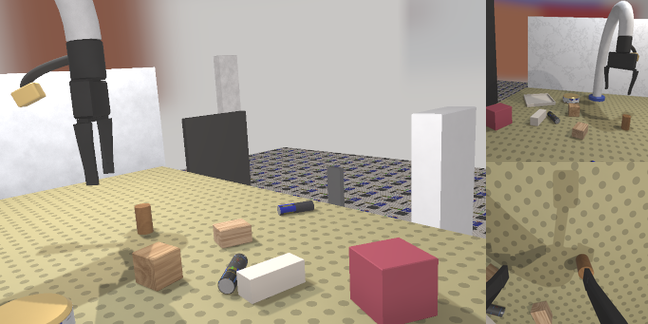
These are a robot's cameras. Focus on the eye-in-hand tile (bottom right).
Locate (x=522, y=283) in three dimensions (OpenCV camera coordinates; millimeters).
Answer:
(-103, 93, 284)

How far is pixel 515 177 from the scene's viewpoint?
0.202 m

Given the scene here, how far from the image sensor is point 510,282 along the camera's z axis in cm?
28.2

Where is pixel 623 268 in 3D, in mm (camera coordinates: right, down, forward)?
(120, 53, 276)

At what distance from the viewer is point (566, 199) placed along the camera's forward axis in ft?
0.718

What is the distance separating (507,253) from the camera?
254mm

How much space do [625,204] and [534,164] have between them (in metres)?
0.166

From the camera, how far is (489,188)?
206 mm

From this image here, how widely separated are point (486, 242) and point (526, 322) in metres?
0.238

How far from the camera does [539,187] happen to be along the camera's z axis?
210mm

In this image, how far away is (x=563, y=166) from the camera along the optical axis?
20.0 centimetres

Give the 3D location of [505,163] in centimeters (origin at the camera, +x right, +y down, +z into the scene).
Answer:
(-9.7, -12.6, 19.4)

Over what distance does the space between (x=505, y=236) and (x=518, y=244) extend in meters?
0.030

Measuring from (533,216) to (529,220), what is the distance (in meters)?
0.011

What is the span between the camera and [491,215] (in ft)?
0.734

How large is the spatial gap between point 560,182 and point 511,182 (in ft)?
0.273

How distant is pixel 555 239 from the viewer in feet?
0.807

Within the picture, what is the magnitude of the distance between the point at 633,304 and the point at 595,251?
0.177 metres
